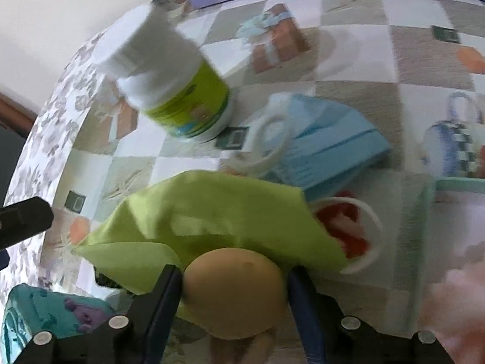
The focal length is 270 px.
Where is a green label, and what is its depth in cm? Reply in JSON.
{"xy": [191, 103], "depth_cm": 15.8}
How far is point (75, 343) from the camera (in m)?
0.066
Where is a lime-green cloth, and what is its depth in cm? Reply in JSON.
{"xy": [218, 225], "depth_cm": 12.3}
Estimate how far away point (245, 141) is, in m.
0.183
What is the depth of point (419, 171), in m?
0.125
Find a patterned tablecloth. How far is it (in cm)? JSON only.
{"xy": [401, 68], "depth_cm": 14.4}
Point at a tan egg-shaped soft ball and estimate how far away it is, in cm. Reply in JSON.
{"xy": [235, 292], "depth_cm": 10.9}
